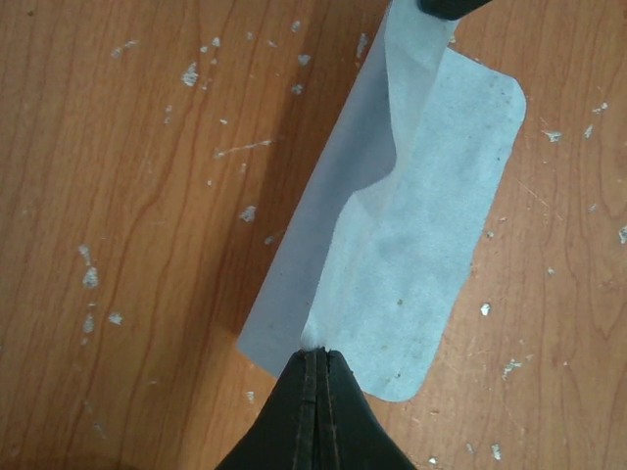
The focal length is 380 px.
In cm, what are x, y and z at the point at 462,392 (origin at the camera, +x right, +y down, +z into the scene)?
(6.0, 6.2, 15.1)

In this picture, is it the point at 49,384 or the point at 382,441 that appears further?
the point at 49,384

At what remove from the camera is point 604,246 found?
0.163 meters

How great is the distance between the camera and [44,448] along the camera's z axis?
0.129 m

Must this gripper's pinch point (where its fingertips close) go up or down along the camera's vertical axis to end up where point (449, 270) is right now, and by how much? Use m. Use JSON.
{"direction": "up", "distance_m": 0.021}

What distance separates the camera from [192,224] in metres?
0.140

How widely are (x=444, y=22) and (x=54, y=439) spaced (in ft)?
0.649

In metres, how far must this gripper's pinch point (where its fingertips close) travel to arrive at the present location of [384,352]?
0.059

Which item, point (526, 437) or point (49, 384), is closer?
point (49, 384)

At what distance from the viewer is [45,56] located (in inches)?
5.34

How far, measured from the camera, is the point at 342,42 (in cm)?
15.1

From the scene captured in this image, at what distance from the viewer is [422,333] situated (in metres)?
0.149

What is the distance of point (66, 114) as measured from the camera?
13.6 cm

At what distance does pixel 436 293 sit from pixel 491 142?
2.62 inches

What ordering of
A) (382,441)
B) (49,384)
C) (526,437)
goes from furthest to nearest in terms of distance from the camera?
(526,437)
(49,384)
(382,441)

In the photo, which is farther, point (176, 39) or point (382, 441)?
point (176, 39)

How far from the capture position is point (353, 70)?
151 millimetres

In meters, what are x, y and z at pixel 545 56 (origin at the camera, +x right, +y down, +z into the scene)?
(0.102, -0.078, 0.164)

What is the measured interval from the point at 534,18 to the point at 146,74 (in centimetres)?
16.3

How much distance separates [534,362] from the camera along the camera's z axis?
0.511ft

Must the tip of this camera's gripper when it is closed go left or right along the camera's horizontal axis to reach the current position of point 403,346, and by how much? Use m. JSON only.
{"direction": "right", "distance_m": 0.034}

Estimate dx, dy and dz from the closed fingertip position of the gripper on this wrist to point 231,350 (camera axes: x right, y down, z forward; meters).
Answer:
(-0.030, 0.007, 0.044)

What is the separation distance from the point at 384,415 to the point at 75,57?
6.89 inches

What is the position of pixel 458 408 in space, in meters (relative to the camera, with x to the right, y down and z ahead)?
(0.058, 0.068, 0.150)

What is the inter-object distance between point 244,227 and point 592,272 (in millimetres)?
147

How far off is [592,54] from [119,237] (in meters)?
0.211

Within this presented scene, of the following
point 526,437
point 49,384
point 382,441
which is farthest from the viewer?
point 526,437
